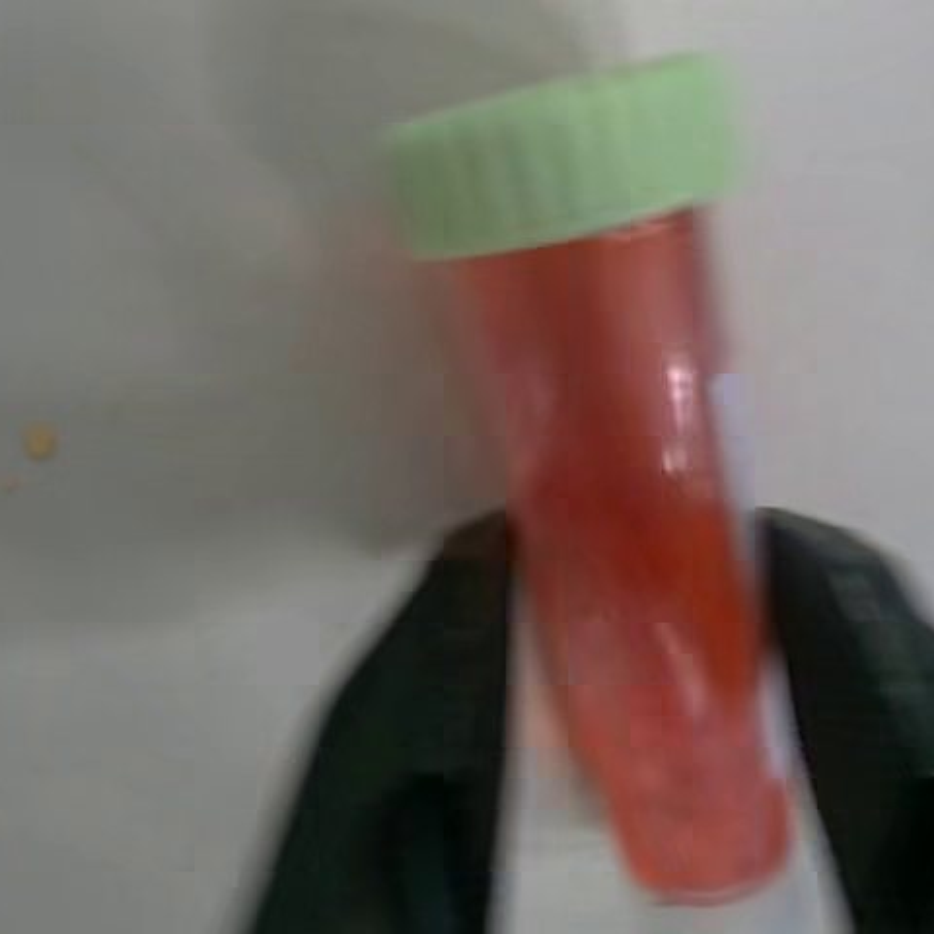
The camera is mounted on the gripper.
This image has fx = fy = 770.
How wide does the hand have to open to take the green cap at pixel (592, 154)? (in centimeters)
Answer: The green cap at pixel (592, 154): about 1.4 cm.
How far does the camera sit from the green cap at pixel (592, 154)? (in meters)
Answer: 0.072 m from the camera.
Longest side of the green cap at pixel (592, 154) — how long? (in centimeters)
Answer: Looks like 3.7 cm.
